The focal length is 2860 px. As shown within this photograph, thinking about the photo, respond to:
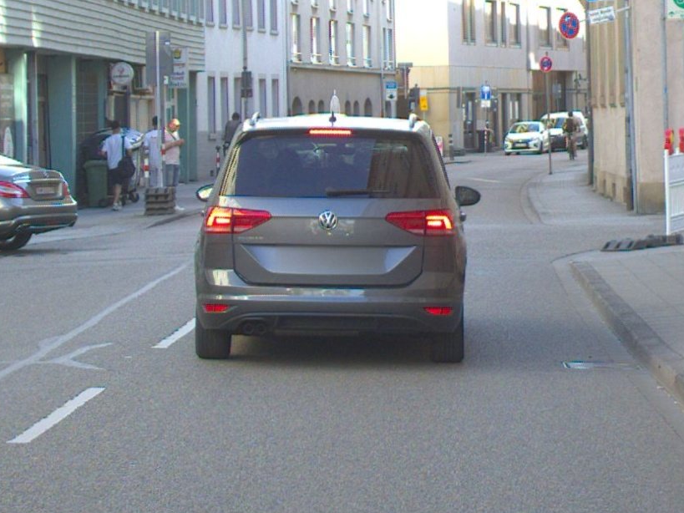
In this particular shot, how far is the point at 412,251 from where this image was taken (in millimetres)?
17892

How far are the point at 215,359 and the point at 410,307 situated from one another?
1688 millimetres

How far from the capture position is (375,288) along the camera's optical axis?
58.7ft

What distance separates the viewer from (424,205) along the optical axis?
17864 millimetres

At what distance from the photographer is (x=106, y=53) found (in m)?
58.5

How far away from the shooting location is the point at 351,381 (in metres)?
17.3

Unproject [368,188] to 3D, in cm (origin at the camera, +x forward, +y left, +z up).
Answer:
(1792, -17, 42)

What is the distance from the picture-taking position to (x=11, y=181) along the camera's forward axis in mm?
33943

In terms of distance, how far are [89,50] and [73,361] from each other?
126 ft

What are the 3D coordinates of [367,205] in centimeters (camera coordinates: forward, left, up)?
(1783, -16, 31)

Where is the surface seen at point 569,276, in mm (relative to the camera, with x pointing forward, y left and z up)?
(28045, -2229, -196)

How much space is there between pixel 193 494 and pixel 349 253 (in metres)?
6.05

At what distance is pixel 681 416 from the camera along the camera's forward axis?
50.8 feet

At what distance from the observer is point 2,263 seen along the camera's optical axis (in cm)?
3129

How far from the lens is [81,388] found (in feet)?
54.3
